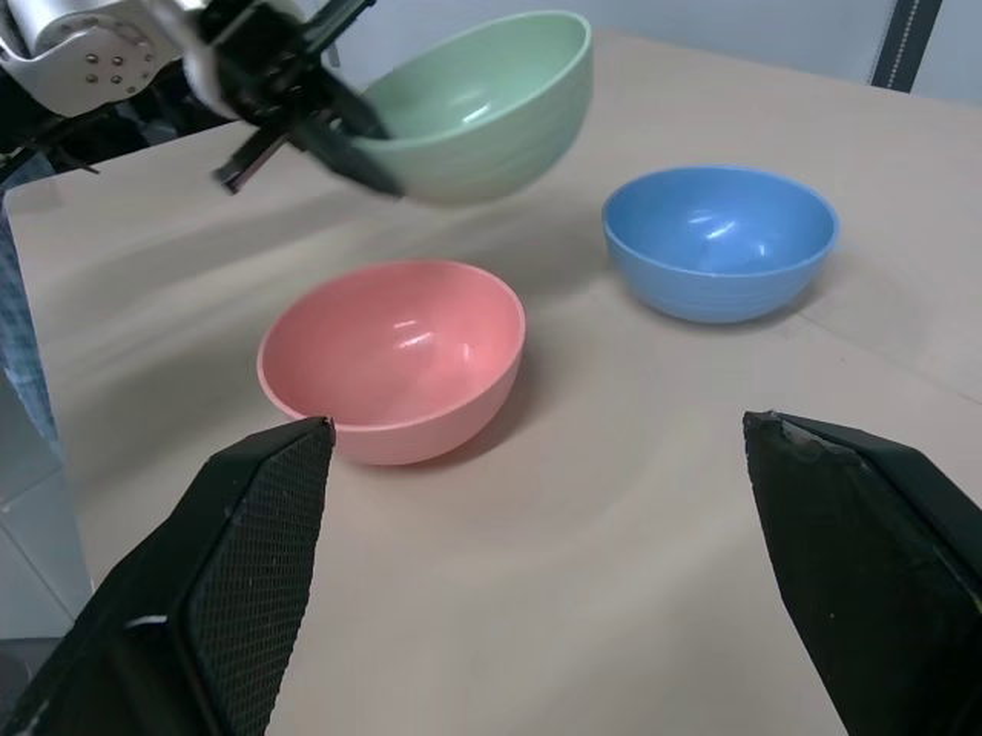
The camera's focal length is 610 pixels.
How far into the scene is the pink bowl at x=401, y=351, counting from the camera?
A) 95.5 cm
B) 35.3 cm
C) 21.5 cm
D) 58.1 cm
B) 35.3 cm
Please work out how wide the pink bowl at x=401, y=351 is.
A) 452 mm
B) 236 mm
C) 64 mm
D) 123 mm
D) 123 mm
